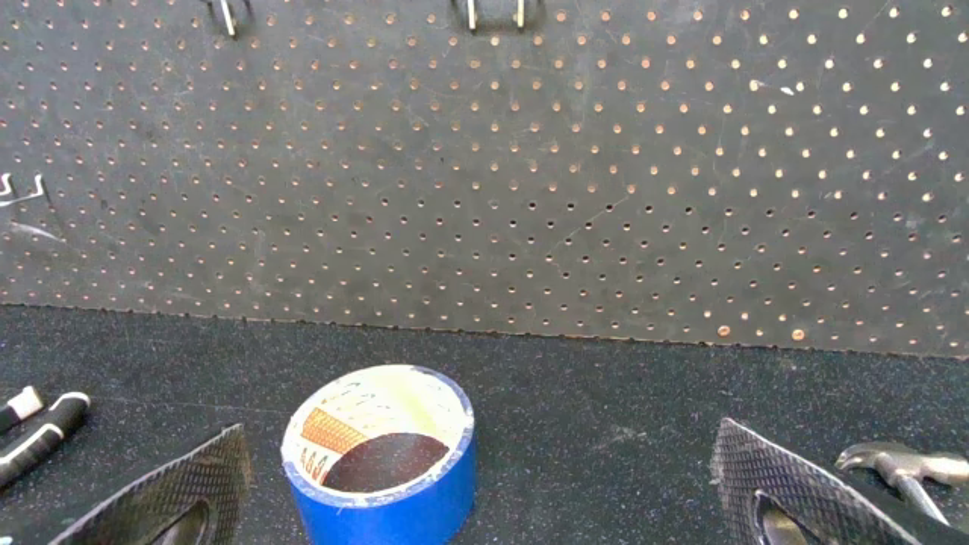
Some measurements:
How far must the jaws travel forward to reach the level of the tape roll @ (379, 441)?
About 13.6 centimetres.

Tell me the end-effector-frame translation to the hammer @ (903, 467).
You'd move 21.9 centimetres right, 13.7 centimetres down and 11.1 centimetres forward.

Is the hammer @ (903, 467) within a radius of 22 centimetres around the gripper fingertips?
Nope.

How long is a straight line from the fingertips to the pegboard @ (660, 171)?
I'd put it at 26.1 centimetres.

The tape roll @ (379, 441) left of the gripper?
Yep.

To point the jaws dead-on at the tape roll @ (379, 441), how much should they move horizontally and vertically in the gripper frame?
Shift 6.3 centimetres left and 14.9 centimetres down.

